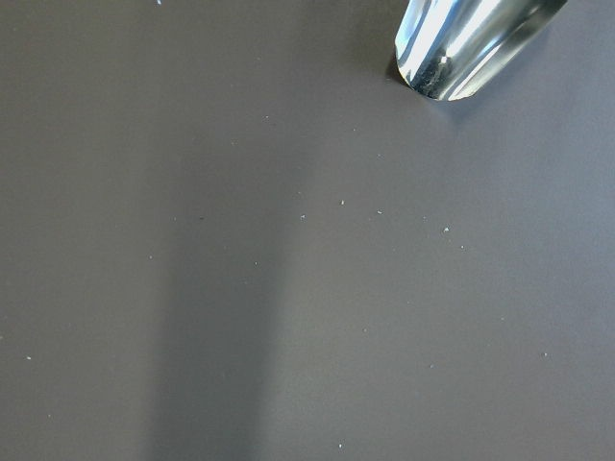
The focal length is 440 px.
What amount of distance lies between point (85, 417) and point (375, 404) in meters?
0.237

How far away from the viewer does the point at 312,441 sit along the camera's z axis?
1.172 ft

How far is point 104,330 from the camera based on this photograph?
35.8 cm

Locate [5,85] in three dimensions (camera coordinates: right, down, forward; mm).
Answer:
(-239, -113, 348)

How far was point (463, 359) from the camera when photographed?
34.9 centimetres

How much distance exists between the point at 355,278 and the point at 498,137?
15.3 cm

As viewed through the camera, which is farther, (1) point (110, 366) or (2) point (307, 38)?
(1) point (110, 366)

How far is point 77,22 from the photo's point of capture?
342mm

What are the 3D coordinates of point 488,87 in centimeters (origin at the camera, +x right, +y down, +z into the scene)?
(13.6, -10.7, 33.5)

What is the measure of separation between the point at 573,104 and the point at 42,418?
1.602 ft

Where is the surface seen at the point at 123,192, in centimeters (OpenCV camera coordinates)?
(-14.6, -2.9, 35.0)

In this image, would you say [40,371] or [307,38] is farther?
[40,371]

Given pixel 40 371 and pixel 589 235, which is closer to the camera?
pixel 589 235

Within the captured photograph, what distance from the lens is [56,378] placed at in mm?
362

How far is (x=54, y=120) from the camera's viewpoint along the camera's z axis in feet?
1.142

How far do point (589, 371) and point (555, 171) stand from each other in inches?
6.23

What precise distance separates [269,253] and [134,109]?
0.154m

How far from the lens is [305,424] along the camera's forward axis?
35.7cm

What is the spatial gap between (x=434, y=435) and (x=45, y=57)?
42.7 cm

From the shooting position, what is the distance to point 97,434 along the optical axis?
36.4cm

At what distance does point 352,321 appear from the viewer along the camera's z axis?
0.350 meters
